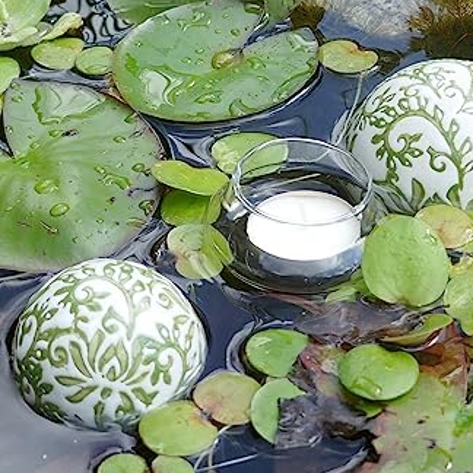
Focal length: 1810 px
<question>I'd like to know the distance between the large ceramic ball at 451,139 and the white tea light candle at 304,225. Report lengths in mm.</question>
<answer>Roughly 66 millimeters in a straight line.</answer>
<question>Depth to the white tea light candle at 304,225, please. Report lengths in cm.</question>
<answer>Roughly 60.7 centimeters.</answer>
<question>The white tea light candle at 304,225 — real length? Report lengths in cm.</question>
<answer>Roughly 3.9 centimeters.</answer>
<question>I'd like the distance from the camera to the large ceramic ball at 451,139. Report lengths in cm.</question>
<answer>Approximately 63.6 centimeters.</answer>
